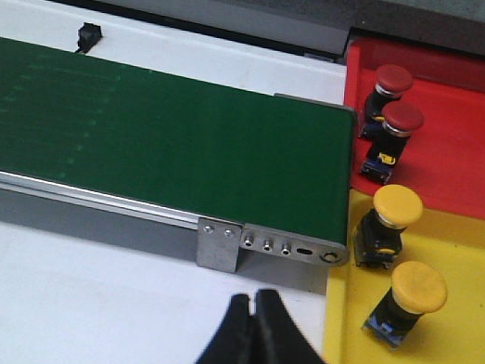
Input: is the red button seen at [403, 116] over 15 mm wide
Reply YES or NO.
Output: YES
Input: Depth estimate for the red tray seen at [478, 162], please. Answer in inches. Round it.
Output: 19 in
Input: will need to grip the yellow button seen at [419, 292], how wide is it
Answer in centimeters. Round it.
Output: 4 cm
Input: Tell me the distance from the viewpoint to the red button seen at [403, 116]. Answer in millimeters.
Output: 406 mm
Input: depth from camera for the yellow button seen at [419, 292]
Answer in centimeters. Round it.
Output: 30 cm
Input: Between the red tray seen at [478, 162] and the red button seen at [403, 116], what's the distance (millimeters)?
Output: 141 mm
